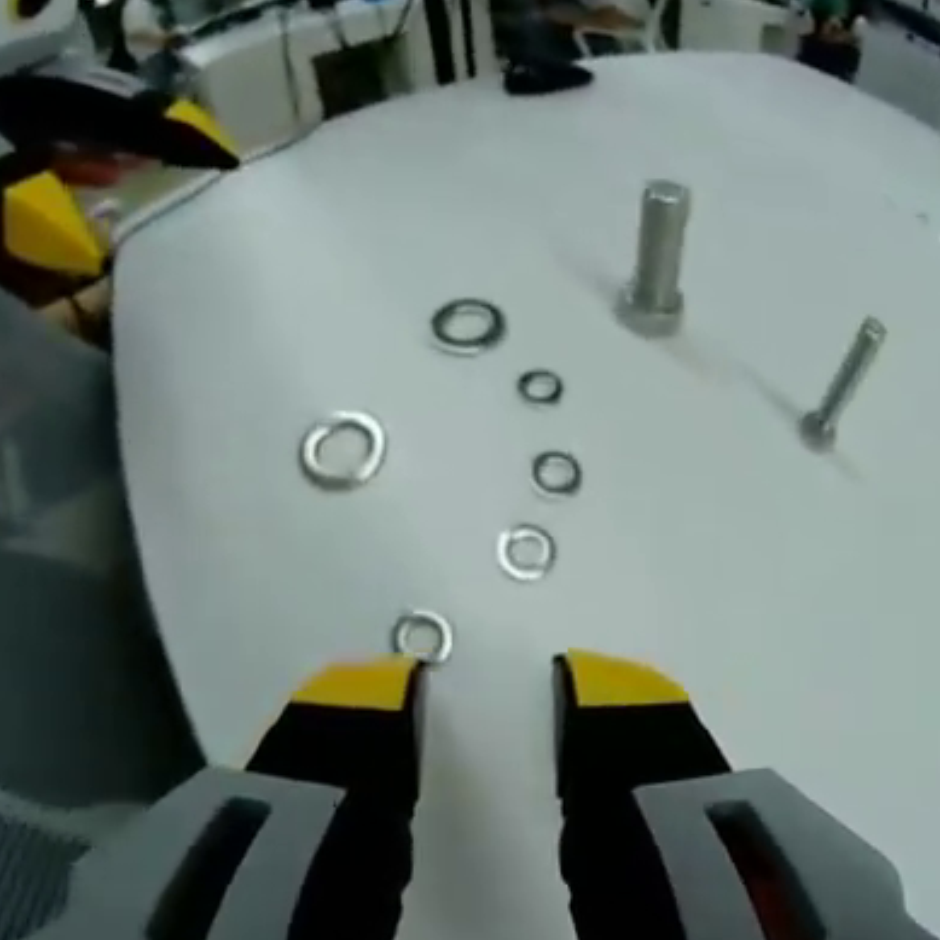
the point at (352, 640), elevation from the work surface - 0.00 m
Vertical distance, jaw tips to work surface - 0.02 m
